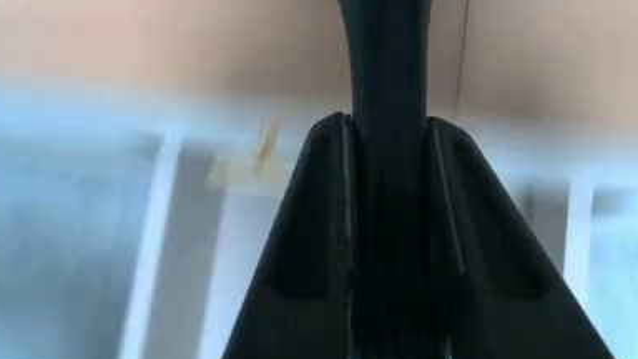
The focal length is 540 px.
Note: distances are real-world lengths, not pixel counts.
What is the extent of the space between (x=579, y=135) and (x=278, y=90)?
11.2cm

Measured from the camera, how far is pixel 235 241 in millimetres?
603

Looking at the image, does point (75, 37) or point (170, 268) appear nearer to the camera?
point (75, 37)

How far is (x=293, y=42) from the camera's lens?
20.3 cm

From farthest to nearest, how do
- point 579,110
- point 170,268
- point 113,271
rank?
point 113,271, point 170,268, point 579,110

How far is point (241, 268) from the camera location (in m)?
0.599

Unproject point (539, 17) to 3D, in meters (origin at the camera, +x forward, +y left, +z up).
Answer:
(0.195, -0.082, 0.060)

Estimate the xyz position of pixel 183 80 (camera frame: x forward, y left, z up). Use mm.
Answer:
(207, 51, 38)

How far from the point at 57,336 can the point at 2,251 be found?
19.8 centimetres

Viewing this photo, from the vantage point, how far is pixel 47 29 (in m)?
0.216

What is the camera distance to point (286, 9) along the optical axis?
20.5 cm

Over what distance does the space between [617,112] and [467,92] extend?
0.180 feet

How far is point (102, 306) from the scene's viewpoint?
3.415ft

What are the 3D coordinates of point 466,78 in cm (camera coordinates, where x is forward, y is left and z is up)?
(19.7, -5.4, 3.7)

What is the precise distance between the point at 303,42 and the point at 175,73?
0.050 m

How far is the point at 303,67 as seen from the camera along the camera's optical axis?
0.659 ft

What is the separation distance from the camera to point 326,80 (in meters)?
0.199

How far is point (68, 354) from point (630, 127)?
108.0 cm

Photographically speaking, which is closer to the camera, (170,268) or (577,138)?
(577,138)

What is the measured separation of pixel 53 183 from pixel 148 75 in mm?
972

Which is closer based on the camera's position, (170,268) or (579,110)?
(579,110)

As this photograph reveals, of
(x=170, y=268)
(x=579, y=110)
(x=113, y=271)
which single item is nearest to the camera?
(x=579, y=110)

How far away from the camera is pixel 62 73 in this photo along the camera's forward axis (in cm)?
21.7
